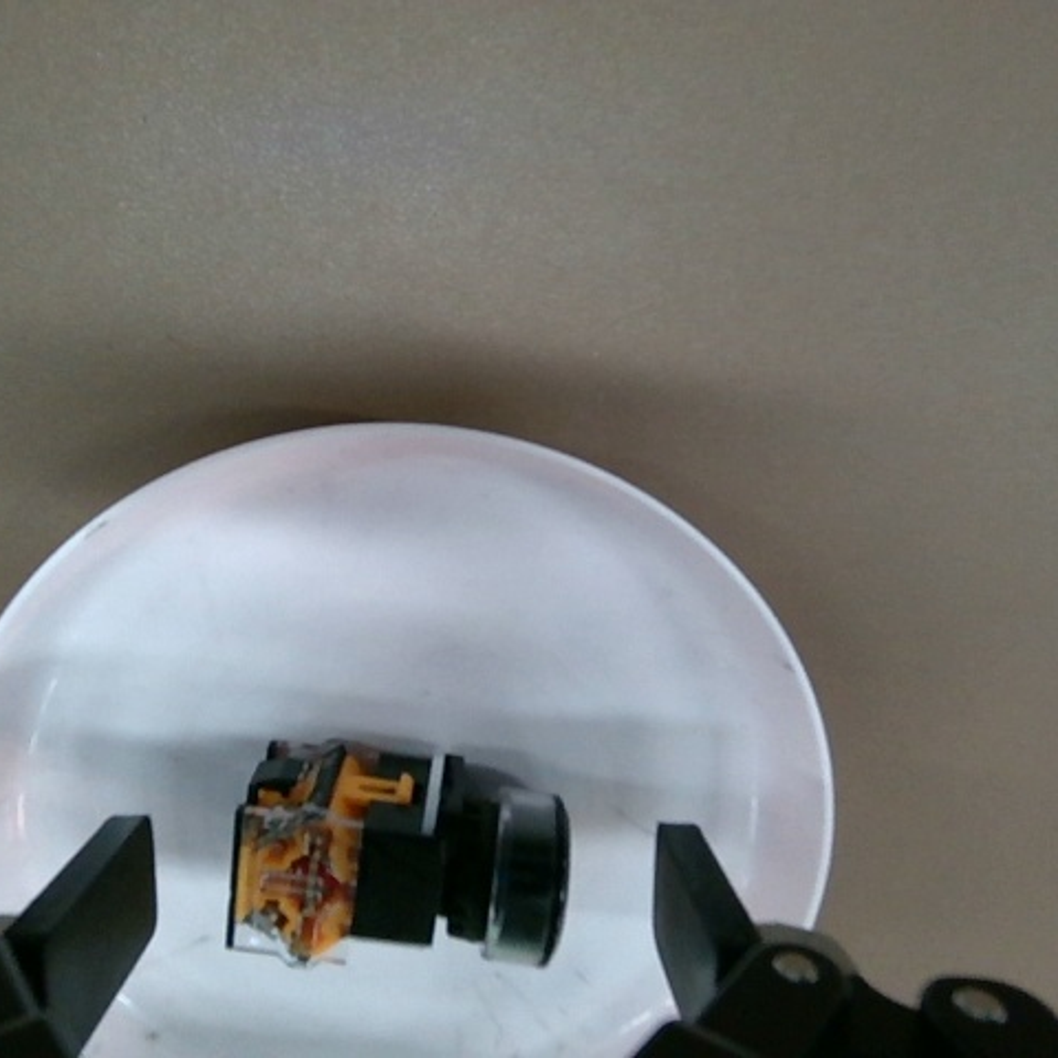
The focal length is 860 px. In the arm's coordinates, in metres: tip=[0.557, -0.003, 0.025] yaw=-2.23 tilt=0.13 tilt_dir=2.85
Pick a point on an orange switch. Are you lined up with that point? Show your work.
Orange switch: pixel (397, 880)
Where the gripper would land: (412, 839)
Error right in the image ≈ -0.002 m
Error up in the image ≈ -0.008 m
Image right, in the arm's axes = (cos(yaw), sin(yaw)) = (cos(-2.23), sin(-2.23)) = (-0.612, -0.790)
Image up, in the arm's axes = (-sin(yaw), cos(yaw)) = (0.790, -0.612)
Move = error right × image right + error up × image up = -0.002 × (-0.612, -0.790) + (-0.008) × (0.790, -0.612) = (-0.005, 0.006) m
Target = tip + move = (0.557, -0.003) + (-0.005, 0.006) = (0.552, 0.003) m
Distance to move = √((-0.005)² + 0.006²) = 0.008 m
Lined up (within 0.02 m)? 0.008 < 0.02, so yes
